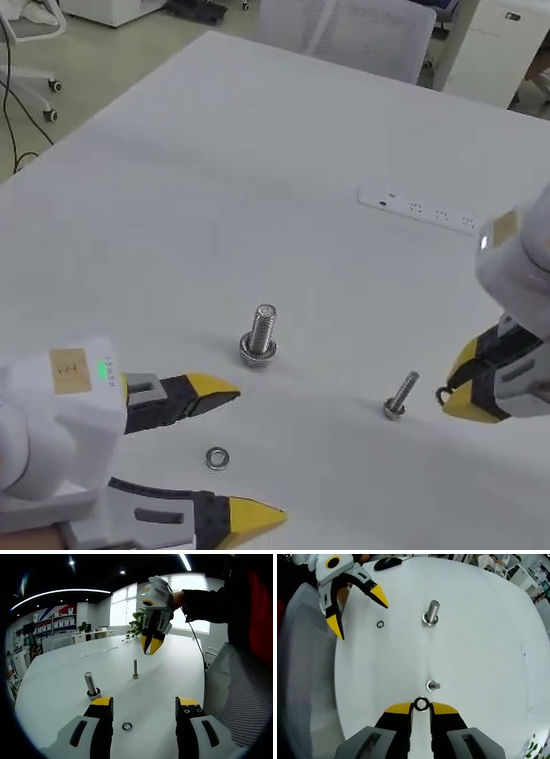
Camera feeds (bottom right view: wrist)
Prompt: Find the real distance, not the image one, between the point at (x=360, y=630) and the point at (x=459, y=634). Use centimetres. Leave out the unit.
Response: 23.3

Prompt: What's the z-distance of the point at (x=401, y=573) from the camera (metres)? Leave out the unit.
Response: 0.290

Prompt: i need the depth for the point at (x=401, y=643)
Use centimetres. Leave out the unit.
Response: 22.6

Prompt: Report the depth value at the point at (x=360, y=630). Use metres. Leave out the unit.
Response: 0.231

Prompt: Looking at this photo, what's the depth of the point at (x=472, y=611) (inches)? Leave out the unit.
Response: 10.2

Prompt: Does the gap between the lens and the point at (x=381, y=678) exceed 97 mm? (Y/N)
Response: Y

